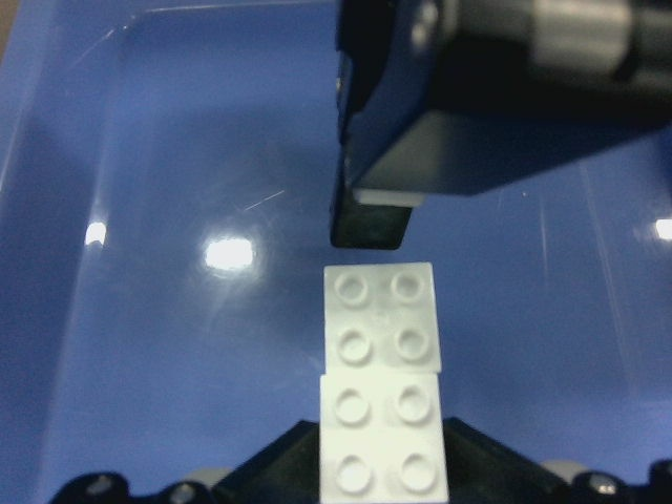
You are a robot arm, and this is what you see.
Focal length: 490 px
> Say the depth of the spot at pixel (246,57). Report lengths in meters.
0.198
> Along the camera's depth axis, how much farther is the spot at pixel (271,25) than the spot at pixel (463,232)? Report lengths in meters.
0.035
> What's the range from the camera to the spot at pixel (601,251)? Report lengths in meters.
0.163
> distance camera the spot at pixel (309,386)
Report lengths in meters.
0.153
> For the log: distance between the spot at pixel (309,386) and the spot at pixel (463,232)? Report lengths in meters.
0.073
